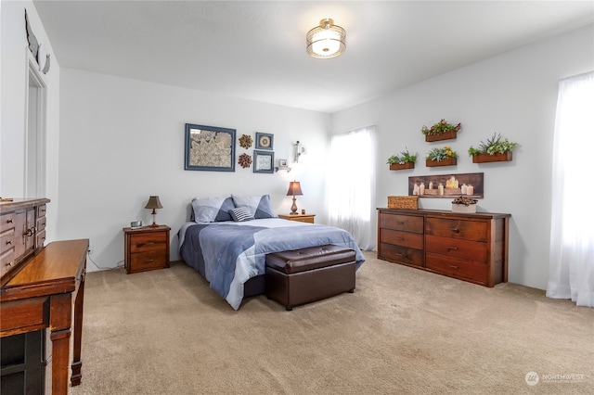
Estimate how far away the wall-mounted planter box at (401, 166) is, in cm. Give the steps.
Edges: (388, 167), (414, 165)
Real span ≈ 40.7 cm
Span in the image = √((414 - 388)² + (167 - 165)²) = 26 px
Focal length ≈ 300 px
Distance from the camera = focal length · real span / span in the image = 300 · 40.7 / 26 = 469.6 cm
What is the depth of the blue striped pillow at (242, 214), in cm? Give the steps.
Edges: (231, 216), (250, 212)
Real span ≈ 30.3 cm
Span in the image = √((250 - 231)² + (216 - 212)²) = 19 px
Distance from the camera = focal length · real span / span in the image = 300 · 30.3 / 19 = 478.4 cm
